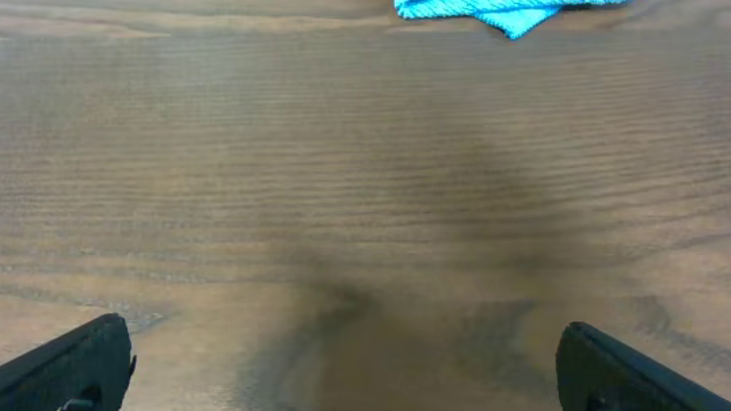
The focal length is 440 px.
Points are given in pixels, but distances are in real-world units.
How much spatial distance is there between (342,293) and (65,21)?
0.257m

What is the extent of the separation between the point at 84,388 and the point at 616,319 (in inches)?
7.99

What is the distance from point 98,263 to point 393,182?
14.7 cm

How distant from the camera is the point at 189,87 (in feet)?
0.824

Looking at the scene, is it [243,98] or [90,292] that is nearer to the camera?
[90,292]

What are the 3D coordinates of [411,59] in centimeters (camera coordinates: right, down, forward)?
(2.8, -9.1, 27.1)

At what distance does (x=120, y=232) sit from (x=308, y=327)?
10.3cm

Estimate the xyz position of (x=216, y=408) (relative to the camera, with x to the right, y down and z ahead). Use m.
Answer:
(-0.059, 0.080, 0.172)

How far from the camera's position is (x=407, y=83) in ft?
0.856

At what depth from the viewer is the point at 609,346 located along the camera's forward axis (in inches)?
3.25

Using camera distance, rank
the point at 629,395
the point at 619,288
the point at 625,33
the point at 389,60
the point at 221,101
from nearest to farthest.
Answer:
the point at 629,395, the point at 619,288, the point at 221,101, the point at 389,60, the point at 625,33

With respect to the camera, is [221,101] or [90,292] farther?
[221,101]

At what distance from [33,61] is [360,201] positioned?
22.1cm

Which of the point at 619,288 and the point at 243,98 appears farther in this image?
the point at 243,98

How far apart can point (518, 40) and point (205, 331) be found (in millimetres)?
252

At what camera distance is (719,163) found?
245 millimetres

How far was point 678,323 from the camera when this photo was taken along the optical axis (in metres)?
0.201

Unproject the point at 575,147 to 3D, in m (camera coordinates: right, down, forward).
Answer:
(0.114, -0.032, 0.245)

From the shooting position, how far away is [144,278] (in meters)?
0.195

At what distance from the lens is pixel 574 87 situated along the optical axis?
26.6 centimetres

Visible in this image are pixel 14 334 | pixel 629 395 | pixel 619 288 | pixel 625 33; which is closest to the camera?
pixel 629 395

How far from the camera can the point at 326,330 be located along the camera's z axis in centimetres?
19.0

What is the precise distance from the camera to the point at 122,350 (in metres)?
0.091
